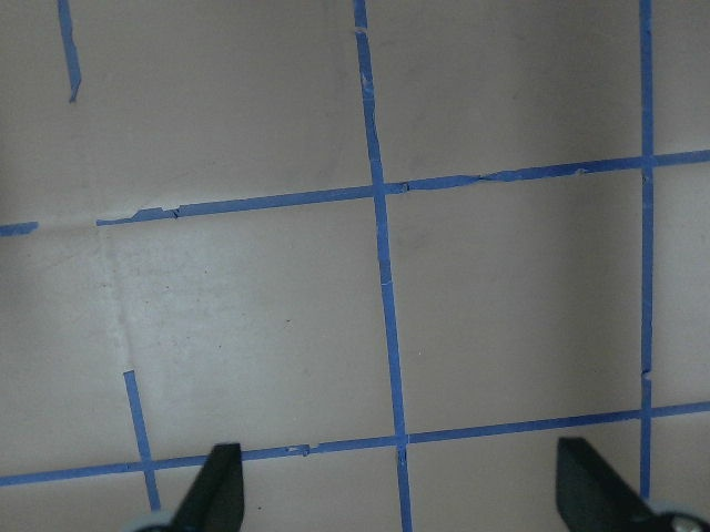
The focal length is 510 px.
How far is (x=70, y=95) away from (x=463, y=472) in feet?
1.630

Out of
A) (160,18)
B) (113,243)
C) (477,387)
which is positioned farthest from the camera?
(477,387)

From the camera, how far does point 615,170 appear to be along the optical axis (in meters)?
0.453

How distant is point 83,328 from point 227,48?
0.928 feet

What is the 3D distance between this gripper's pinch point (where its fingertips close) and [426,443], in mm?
362

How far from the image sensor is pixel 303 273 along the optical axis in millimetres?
465

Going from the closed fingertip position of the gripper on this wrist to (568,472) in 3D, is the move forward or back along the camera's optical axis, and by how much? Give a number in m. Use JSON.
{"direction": "back", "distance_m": 0.022}

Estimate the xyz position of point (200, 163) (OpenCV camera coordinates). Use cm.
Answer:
(-14.0, -8.6, 44.5)

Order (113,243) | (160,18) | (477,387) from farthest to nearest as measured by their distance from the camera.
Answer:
1. (477,387)
2. (113,243)
3. (160,18)

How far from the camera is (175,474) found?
0.499 m

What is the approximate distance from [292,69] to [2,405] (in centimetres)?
41.3

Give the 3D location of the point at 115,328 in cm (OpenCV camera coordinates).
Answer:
(-22.6, 6.1, 47.1)

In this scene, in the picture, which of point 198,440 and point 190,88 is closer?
point 190,88

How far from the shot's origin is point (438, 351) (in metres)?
0.481

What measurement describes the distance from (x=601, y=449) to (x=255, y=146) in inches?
17.25

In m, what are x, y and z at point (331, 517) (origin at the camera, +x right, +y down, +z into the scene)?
(-0.030, 0.254, 0.511)

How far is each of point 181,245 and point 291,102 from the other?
0.522 feet

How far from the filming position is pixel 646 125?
1.465ft

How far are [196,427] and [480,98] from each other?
39.9 cm

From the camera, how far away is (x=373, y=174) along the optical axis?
17.71 inches

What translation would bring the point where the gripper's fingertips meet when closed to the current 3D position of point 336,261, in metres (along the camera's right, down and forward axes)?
(-0.033, -0.061, 0.304)

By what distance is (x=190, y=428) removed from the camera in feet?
1.610

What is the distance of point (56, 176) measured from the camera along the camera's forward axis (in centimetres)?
44.4

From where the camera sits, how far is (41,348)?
1.551 ft

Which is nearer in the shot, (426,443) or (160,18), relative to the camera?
(160,18)

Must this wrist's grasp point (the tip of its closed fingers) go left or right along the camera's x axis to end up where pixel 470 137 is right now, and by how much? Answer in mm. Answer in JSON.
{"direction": "right", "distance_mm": 84}
